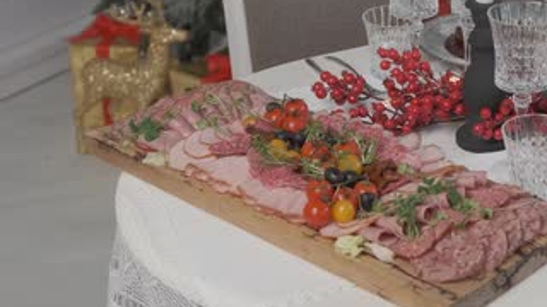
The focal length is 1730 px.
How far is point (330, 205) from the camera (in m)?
2.009
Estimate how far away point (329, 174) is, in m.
2.038
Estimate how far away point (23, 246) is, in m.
3.334
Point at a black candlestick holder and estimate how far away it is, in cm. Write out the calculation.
Pixel: (479, 82)
Edges: (477, 152), (482, 4)
Size in the image = √((482 − 477)² + (152 − 4)²) = 148 px
Actual size ≈ 18.9 cm
Distance from the camera = focal length × actual size ÷ size in the image = 1730 × 18.9 ÷ 148 = 220.9 cm
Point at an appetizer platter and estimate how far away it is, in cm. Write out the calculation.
Pixel: (342, 195)
Edges: (96, 130), (544, 263)
Size in the image = √((544 − 96)² + (263 − 130)²) = 467 px
Actual size ≈ 54.9 cm
Distance from the camera = focal length × actual size ÷ size in the image = 1730 × 54.9 ÷ 467 = 203.4 cm
